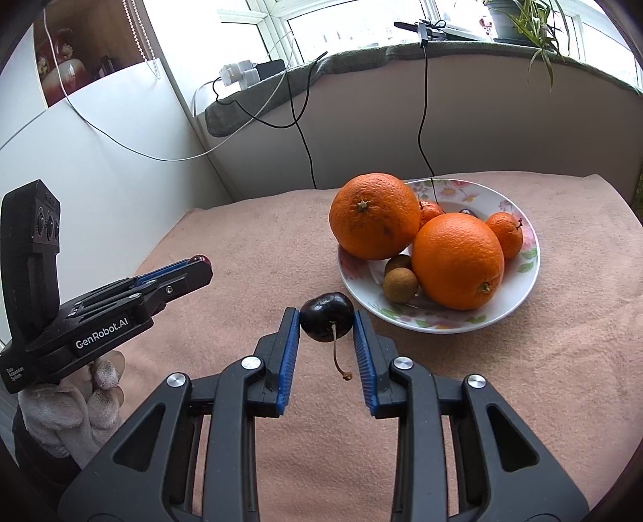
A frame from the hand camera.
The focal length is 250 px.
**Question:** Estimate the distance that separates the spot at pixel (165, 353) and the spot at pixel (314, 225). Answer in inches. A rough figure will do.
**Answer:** They're about 9in apart.

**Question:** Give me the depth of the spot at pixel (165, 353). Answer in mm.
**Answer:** It's about 223mm away.

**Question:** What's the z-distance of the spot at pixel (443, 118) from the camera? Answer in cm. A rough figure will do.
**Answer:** 35cm.

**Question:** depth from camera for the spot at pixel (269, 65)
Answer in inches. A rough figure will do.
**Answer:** Around 16in.

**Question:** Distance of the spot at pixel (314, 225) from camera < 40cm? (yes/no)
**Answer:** Yes

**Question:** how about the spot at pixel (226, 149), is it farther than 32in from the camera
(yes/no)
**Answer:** No

